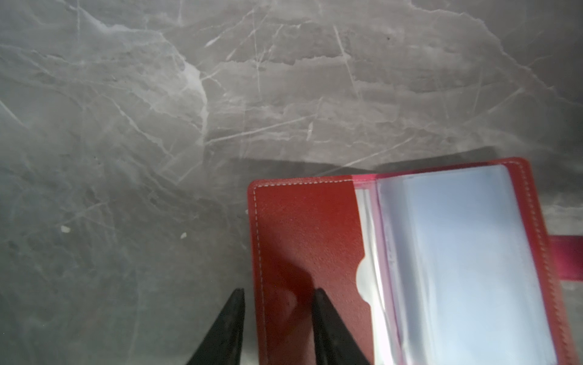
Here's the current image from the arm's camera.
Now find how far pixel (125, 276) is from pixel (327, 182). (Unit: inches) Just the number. 4.8
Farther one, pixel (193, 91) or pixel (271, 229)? pixel (193, 91)
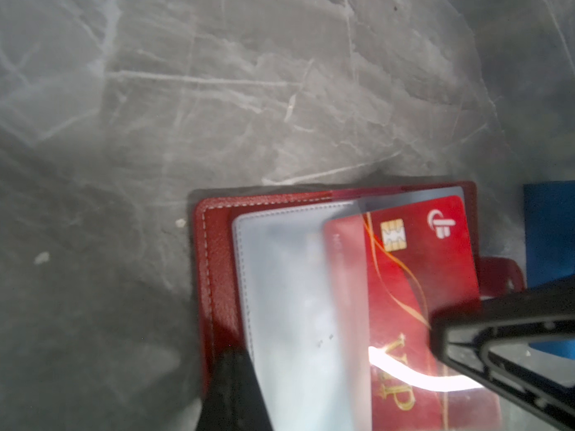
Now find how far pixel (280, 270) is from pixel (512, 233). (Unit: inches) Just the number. 7.2
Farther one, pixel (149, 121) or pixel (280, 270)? pixel (280, 270)
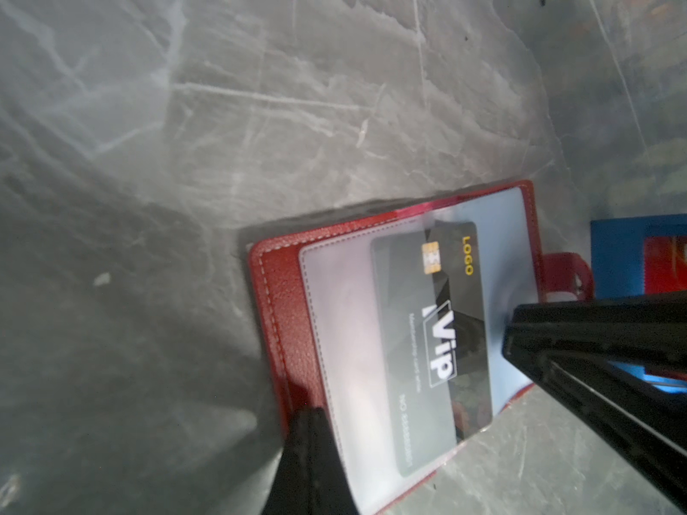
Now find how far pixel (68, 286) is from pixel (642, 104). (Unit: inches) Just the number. 15.6
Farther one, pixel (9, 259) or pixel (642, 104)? pixel (642, 104)
